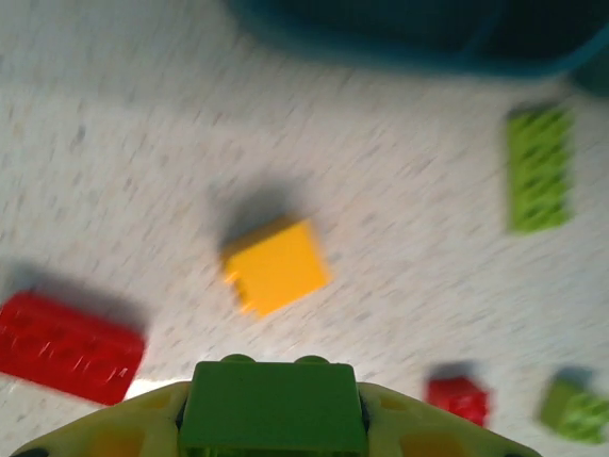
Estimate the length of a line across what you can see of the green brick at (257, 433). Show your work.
Actual size ~ 3.0 cm
Edge pixels: (180, 433), (365, 433)
Size in the image = 365 - 180 = 185 px
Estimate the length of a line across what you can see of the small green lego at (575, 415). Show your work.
Actual size ~ 3.0 cm
Edge pixels: (567, 436), (586, 391)
Size in the image = sqrt((586 - 567)**2 + (436 - 391)**2) = 49 px
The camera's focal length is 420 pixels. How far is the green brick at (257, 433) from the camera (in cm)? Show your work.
Distance = focal length * actual size / size in the image = 420 * 3.0 / 185 = 6.8 cm
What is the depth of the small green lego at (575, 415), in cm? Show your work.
Distance = focal length * actual size / size in the image = 420 * 3.0 / 49 = 25.7 cm
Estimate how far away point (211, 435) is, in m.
0.066
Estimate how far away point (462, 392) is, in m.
0.234
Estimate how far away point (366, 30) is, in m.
0.193
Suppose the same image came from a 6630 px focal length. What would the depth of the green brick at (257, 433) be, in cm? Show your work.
Distance = focal length * actual size / size in the image = 6630 * 3.0 / 185 = 107.5 cm
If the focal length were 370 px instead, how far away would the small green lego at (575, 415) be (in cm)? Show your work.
Distance = focal length * actual size / size in the image = 370 * 3.0 / 49 = 22.7 cm
